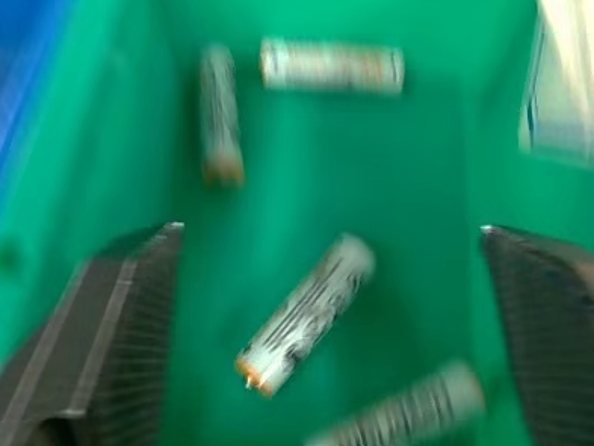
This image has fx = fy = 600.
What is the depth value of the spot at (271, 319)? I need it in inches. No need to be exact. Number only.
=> 8
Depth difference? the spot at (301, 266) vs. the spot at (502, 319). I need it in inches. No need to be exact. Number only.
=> 5
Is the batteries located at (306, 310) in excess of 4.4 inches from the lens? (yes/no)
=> Yes.
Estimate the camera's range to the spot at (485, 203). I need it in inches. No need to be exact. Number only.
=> 9
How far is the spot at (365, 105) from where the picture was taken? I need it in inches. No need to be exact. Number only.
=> 10
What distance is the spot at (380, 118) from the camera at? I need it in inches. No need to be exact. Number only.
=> 10
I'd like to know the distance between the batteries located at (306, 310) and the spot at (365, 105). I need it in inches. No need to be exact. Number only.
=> 4
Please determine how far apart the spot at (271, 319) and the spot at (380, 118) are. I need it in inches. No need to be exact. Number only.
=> 4
